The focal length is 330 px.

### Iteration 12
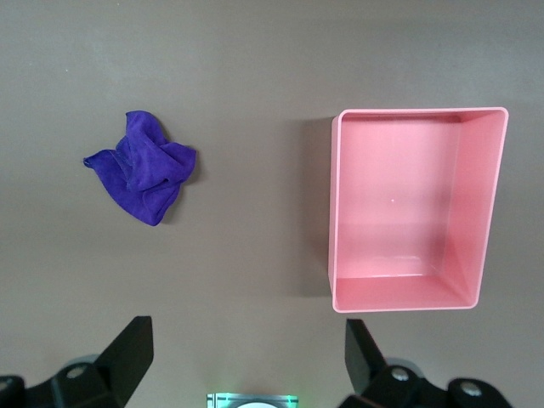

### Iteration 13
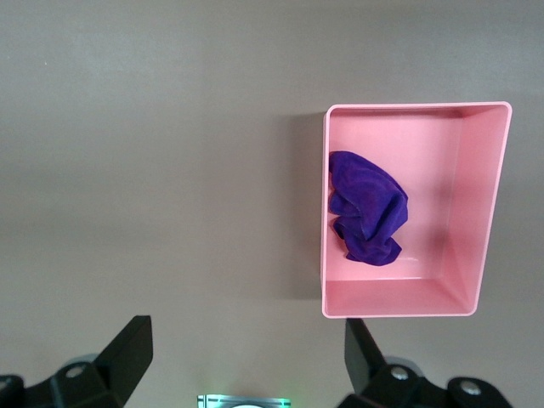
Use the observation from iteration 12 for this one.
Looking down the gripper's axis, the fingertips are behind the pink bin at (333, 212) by 37 centimeters.
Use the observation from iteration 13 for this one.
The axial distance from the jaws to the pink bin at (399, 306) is 35 centimeters.
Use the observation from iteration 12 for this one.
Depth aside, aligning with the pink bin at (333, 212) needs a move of 11 centimeters right and 0 centimeters up.
